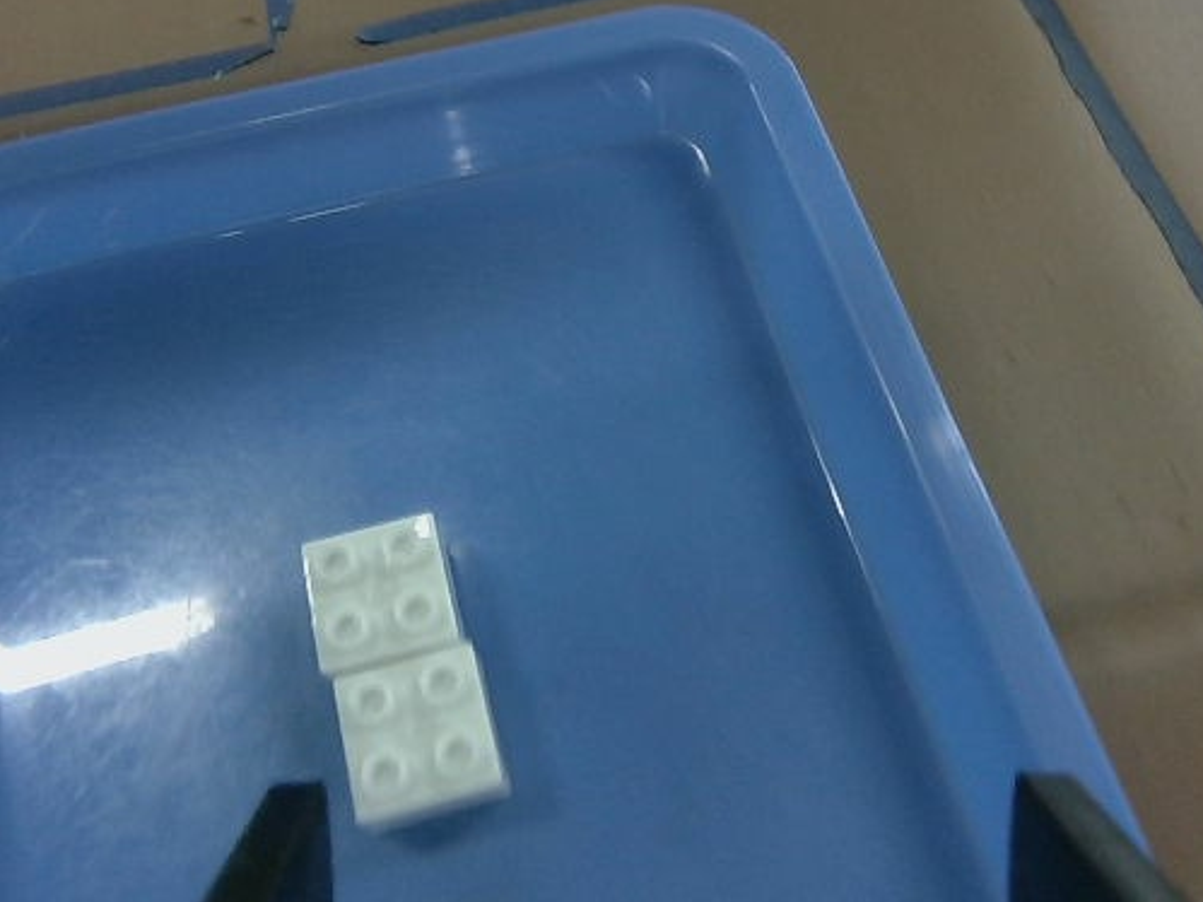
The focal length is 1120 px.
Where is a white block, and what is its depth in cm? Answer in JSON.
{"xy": [418, 731], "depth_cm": 25.5}
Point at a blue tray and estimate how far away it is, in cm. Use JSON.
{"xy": [546, 290], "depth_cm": 33.4}
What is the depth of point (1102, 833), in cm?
12.7
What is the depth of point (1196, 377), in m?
0.313
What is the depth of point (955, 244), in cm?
33.4
